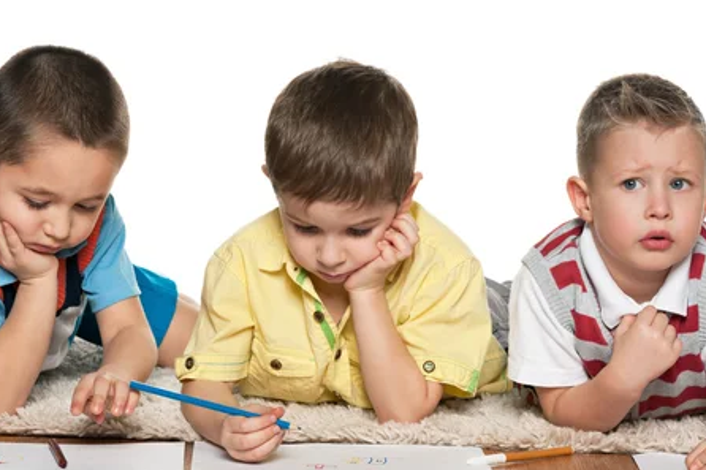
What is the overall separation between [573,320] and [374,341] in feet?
0.90

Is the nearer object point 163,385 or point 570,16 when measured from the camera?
point 163,385

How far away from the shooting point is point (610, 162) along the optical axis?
1.73 metres

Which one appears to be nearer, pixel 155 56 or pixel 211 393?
pixel 211 393

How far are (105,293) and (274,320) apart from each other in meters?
0.30

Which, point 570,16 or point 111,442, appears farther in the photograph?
point 570,16

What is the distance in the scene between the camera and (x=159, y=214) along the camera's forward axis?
3645 mm

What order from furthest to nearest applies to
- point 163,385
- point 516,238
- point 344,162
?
point 516,238, point 163,385, point 344,162

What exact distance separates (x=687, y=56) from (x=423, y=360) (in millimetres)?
2235

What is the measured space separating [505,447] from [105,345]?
0.65 meters

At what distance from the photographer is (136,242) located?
3541 mm

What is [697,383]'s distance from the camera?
1.85 m

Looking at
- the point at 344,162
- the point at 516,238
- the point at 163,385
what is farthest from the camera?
the point at 516,238

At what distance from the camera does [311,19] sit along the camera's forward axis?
3813mm

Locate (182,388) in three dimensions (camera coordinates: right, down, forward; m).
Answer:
(-0.23, 0.21, 1.85)

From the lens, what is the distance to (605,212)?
5.72 ft

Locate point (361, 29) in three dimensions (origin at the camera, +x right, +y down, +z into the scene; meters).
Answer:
(0.02, -0.58, 3.78)

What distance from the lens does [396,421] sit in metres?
1.82

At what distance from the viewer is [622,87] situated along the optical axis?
1758 millimetres

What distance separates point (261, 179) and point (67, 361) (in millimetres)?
1551

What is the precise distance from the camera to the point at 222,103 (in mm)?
3846

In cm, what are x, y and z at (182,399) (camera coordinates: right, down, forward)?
(-21, 20, 164)

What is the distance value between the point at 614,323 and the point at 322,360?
41 cm
